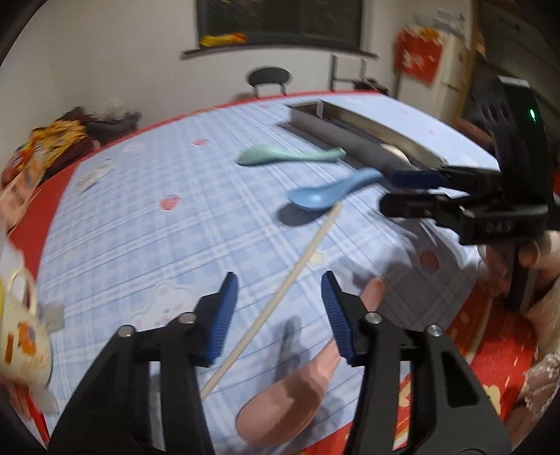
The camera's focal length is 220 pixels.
Prompt: How far is the pink spoon @ (x=290, y=394) from where the picture was taken?
Response: 100 mm.

Prompt: Measure point (x=391, y=187) to the pale chopstick @ (x=280, y=297), straight line.
Response: 204 mm.

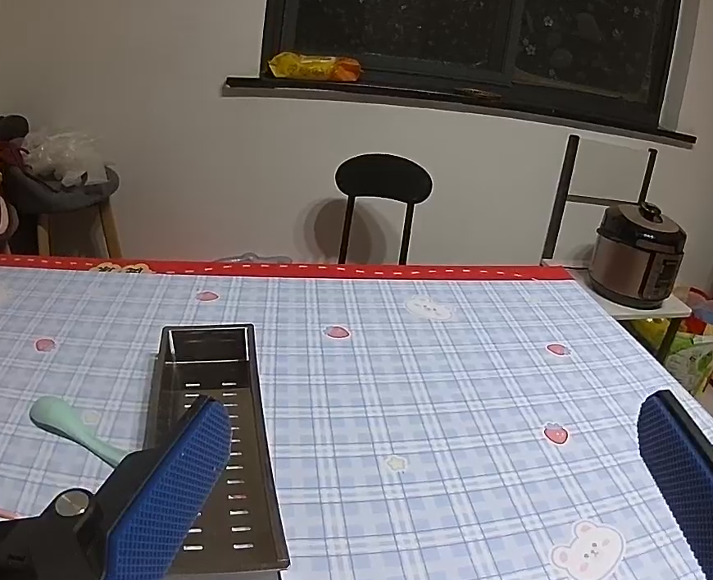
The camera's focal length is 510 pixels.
Prompt: How far is the checked cloth @ (x=474, y=445) from where the picture was taken?
Response: 439 mm.

Prompt: Measure the checked cloth @ (x=474, y=445) to point (x=15, y=269), straight line.
Response: 684 mm.

